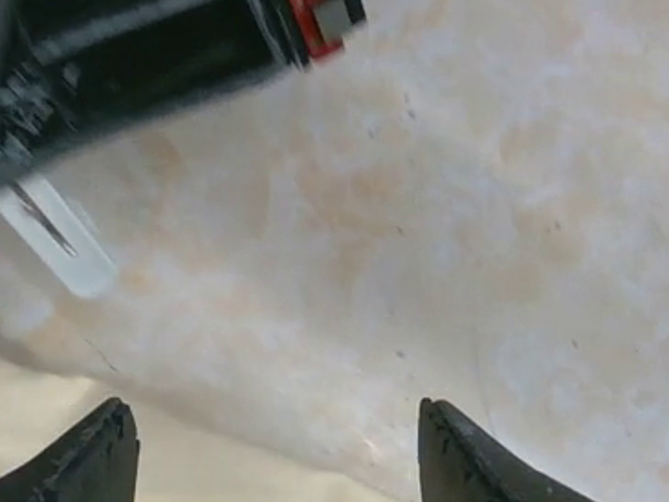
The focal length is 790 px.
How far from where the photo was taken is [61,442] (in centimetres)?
11.5

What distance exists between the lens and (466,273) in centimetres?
31.7

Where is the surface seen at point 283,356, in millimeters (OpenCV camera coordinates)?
(-19, 39, 285)

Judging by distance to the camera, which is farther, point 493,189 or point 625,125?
point 625,125

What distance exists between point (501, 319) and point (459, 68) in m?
0.11

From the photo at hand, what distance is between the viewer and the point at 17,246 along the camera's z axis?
277 millimetres

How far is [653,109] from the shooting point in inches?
14.67

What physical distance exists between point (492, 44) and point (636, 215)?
3.84 inches

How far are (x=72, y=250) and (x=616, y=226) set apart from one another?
0.23 meters

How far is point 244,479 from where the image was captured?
0.868ft

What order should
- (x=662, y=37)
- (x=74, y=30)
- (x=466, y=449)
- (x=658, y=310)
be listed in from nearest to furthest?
(x=466, y=449) → (x=74, y=30) → (x=658, y=310) → (x=662, y=37)

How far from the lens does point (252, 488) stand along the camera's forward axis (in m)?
0.26

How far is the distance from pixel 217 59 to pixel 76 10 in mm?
32

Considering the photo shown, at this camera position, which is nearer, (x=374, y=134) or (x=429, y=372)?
(x=429, y=372)

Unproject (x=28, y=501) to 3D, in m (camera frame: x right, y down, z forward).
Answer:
(-0.037, 0.030, 0.091)

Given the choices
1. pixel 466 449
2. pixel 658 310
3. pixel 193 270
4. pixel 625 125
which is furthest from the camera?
pixel 625 125

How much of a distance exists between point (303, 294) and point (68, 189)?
0.10 meters

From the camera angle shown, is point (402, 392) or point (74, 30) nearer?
point (74, 30)

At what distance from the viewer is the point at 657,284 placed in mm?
336

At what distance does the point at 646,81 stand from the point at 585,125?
0.04 m

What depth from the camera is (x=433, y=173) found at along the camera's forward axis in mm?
331

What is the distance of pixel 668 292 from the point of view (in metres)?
0.34

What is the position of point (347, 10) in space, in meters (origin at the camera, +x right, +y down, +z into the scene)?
(0.002, -0.050, 0.170)
